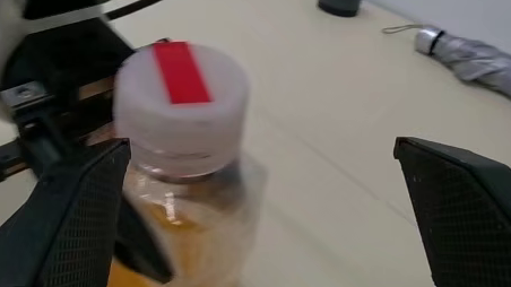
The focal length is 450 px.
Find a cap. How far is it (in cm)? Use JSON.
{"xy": [180, 138], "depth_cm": 12.5}
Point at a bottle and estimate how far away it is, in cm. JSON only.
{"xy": [182, 93], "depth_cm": 12.9}
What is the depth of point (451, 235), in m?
0.08
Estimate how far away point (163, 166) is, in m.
0.13
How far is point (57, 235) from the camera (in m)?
0.06
